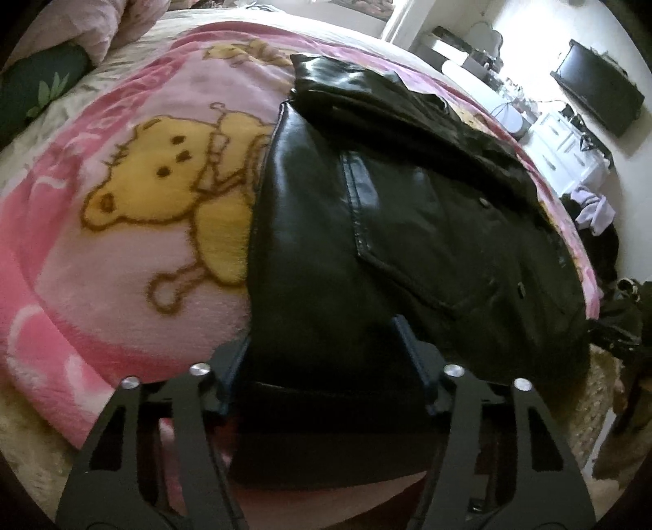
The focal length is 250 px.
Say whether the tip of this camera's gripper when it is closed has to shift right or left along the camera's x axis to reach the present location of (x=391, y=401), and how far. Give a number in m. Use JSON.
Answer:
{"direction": "right", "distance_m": 0.030}

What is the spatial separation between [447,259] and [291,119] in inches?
6.53

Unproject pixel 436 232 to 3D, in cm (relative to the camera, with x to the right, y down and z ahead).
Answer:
(8.3, -2.0, 17.4)

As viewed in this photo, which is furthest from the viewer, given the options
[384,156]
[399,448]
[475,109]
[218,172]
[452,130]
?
[475,109]

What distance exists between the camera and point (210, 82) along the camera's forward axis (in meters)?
0.24

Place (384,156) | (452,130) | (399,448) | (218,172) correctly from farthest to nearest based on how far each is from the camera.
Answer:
1. (452,130)
2. (384,156)
3. (218,172)
4. (399,448)

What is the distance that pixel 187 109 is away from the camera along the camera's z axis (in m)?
0.19

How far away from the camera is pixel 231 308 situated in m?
0.11

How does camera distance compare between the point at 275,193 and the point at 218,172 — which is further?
the point at 218,172

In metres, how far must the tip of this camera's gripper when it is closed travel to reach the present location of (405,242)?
0.07

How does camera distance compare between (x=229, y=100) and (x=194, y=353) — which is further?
(x=229, y=100)

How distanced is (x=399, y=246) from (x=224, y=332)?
11.2 cm

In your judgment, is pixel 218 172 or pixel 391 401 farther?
pixel 218 172

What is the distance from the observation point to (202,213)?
13.4 centimetres

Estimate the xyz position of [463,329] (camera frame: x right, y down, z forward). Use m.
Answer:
(0.085, 0.043, 0.134)

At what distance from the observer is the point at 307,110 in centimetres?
20.8

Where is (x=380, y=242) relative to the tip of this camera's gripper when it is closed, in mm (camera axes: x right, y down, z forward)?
(33, -45, 17)

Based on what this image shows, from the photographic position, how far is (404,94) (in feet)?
0.93

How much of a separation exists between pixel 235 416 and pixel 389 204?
0.523 feet

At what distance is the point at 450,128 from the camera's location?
0.996ft

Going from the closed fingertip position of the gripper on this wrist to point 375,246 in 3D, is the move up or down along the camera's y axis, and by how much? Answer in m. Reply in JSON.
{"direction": "up", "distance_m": 0.042}

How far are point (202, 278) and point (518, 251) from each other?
0.955 feet

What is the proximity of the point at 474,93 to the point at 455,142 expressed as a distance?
2002mm

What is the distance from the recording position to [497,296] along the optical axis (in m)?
0.16

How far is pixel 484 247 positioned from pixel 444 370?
0.16 m

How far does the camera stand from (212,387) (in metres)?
0.07

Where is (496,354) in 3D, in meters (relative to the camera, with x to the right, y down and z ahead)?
(0.116, 0.065, 0.133)
